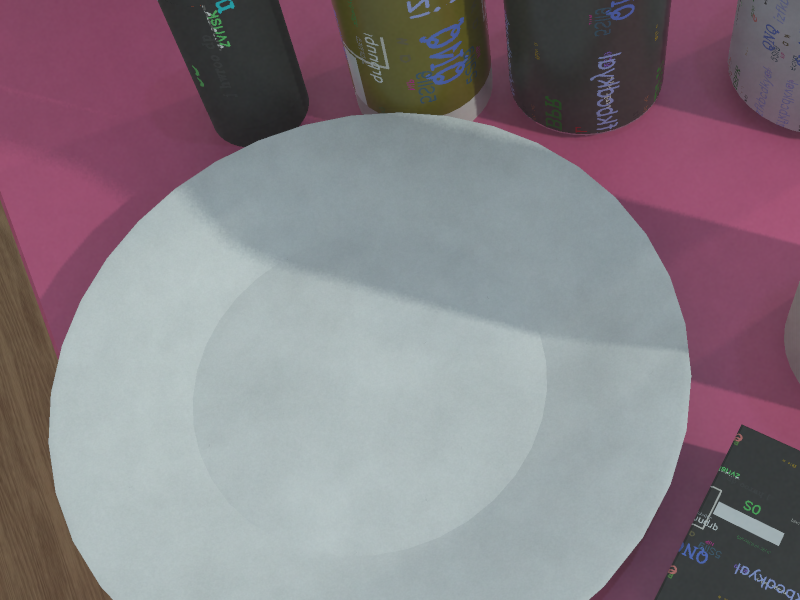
which farther the surface at column 794, row 599 vs the plate at pixel column 372, row 376	the plate at pixel column 372, row 376
sensor-to-surface at column 275, row 352 distance	45.9cm
the surface at column 681, row 188 depth (from camera)	47.8cm
3D dist the plate at pixel column 372, row 376 to the surface at column 30, row 509	96.9cm
3D dist the surface at column 567, row 81 to the surface at column 794, row 599	23.6cm
